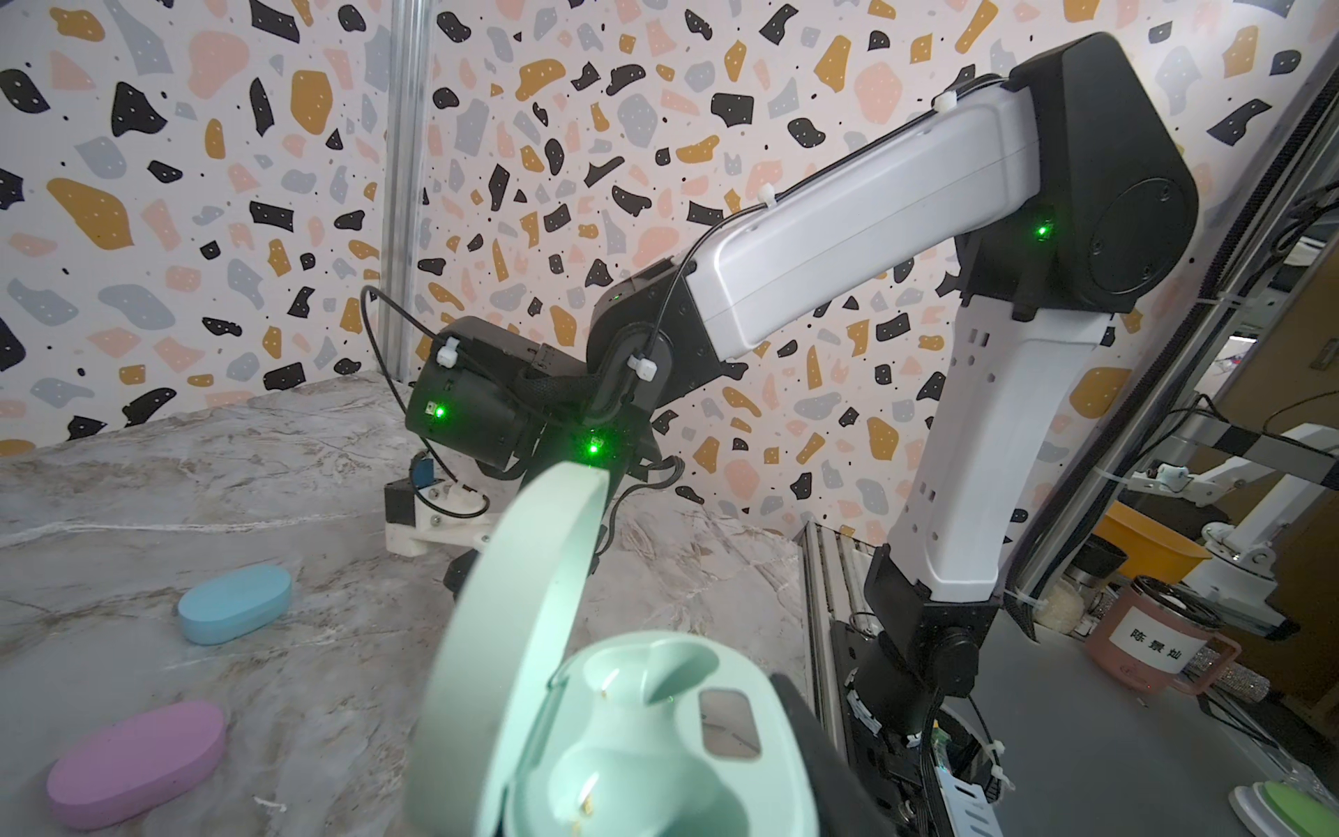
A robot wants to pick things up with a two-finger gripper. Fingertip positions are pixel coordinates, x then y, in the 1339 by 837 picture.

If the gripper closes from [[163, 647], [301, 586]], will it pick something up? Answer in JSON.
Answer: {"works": true}

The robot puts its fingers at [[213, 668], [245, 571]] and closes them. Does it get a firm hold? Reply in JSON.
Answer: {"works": true}

